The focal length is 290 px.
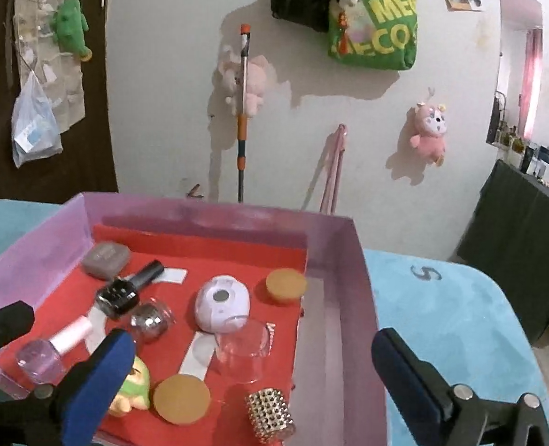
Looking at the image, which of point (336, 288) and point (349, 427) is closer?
point (349, 427)

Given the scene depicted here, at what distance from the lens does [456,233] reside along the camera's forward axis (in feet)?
4.105

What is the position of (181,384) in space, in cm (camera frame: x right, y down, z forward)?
(-6.0, 10.6, 16.1)

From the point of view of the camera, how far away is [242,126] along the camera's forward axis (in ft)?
3.311

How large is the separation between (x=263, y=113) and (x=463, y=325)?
1.056 meters

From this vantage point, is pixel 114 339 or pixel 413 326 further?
pixel 413 326

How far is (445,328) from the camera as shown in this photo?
242 millimetres

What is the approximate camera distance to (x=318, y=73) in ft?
3.306

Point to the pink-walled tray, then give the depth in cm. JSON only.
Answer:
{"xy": [341, 280], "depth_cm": 27.4}

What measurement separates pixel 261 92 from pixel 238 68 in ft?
0.425

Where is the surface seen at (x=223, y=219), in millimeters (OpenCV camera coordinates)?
(-51, -4, 290)

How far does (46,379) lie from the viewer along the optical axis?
14.3 centimetres

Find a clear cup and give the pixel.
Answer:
[244,348]

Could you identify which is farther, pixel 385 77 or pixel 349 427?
pixel 385 77

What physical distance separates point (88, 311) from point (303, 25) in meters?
1.090

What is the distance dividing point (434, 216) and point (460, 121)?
466mm

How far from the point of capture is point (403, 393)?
0.076m

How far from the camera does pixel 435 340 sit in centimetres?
22.9

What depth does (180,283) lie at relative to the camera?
27.2cm

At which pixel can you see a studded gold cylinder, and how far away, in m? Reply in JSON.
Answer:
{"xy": [269, 416], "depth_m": 0.142}
